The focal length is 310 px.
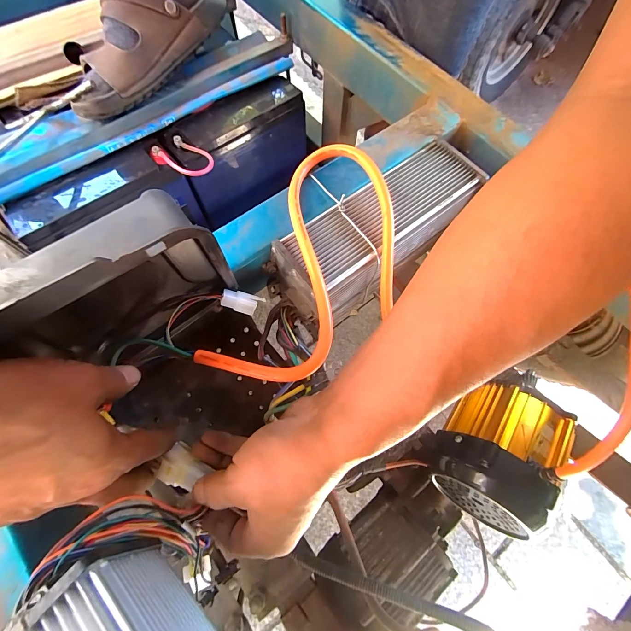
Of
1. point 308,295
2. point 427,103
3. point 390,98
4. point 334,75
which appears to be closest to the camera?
point 308,295

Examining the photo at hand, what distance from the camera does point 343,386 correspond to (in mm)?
199

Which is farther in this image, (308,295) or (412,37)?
(412,37)

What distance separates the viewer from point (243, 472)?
0.19 m

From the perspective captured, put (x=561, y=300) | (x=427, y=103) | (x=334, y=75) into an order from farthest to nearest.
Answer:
(x=334, y=75)
(x=427, y=103)
(x=561, y=300)

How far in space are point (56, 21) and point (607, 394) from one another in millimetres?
1005

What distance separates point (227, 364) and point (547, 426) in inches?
14.70

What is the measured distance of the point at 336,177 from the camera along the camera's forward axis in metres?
0.33

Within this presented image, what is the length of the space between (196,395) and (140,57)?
43.6 centimetres

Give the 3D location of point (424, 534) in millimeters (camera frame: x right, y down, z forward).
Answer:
(145, 291, 412)

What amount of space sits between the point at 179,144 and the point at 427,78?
0.35 metres

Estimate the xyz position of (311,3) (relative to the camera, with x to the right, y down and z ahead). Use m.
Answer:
(-0.006, -0.449, 0.449)

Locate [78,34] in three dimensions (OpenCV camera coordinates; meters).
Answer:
(-0.374, -0.443, 0.491)

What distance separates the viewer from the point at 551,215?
5.38 inches

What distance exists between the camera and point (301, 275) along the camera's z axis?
0.906ft

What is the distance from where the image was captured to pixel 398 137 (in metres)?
0.35

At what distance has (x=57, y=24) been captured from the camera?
0.48 metres

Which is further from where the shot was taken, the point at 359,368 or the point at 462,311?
the point at 359,368

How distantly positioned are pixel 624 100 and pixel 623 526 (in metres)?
0.97

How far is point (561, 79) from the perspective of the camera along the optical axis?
1.15 m

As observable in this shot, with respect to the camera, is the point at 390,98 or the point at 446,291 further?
the point at 390,98

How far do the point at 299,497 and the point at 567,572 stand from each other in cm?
85.4

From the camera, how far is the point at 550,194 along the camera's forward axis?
0.453 ft
